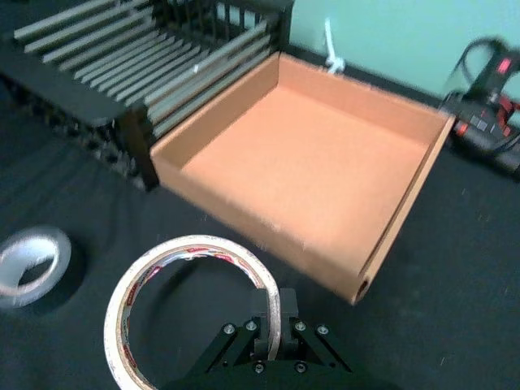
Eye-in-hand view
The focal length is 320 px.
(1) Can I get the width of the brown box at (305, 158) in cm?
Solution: 19.9
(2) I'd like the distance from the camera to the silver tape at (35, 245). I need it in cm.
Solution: 23.5
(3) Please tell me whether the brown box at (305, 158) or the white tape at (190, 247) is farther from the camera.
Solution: brown box
